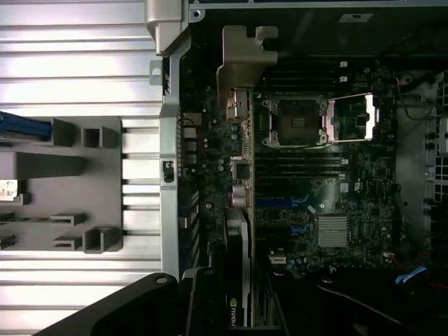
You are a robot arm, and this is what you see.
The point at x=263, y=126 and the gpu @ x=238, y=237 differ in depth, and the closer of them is the gpu @ x=238, y=237.
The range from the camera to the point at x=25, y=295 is 43 cm.
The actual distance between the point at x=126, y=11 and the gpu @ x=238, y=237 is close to 42 cm.
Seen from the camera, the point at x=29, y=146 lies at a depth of 42 cm.
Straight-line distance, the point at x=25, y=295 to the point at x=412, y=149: 64 cm.
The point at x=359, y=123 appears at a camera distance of 40 cm.
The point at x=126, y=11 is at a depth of 41 cm.
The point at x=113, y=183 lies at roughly 42 cm from the camera.
